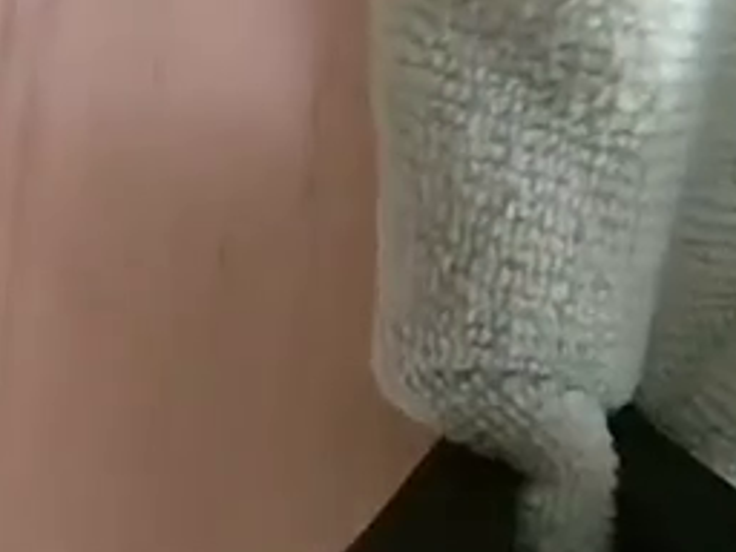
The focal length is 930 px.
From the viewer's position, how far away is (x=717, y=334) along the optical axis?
4.08 inches

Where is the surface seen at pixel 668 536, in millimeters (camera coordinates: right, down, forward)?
(23, 20, 70)

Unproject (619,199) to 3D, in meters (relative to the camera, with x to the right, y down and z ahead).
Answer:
(0.026, -0.008, 0.095)

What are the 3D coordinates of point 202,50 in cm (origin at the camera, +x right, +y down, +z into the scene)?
(-1.4, -1.9, 8.2)

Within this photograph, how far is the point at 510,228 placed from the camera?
0.300ft

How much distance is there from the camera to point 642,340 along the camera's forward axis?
0.10 m

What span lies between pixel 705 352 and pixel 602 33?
0.126 feet

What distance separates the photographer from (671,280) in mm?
103

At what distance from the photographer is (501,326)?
91 millimetres

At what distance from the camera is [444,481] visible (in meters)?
0.08

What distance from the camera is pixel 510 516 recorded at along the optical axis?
7.7 cm

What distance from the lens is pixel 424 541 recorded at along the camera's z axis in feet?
0.23

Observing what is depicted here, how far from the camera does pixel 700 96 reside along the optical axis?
3.96 inches
